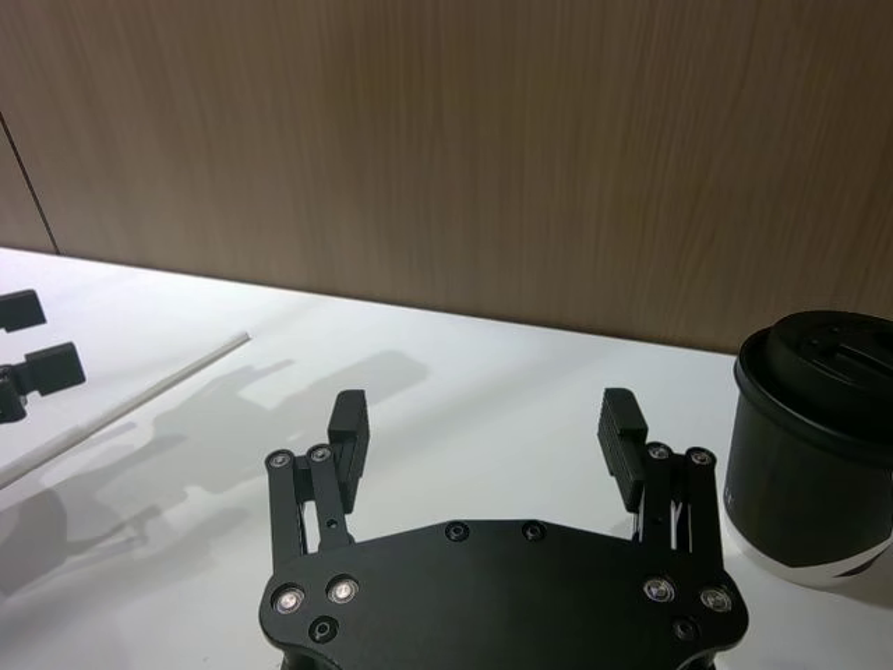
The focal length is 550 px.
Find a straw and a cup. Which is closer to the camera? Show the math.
Straw: at (127, 405), depth ≈ 37.0 cm
Cup: at (816, 434), depth ≈ 19.9 cm
Depths: 19.9 < 37.0
Closer to the camera: cup
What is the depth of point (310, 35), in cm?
38.4
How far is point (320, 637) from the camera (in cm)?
10.4
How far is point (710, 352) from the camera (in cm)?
40.1
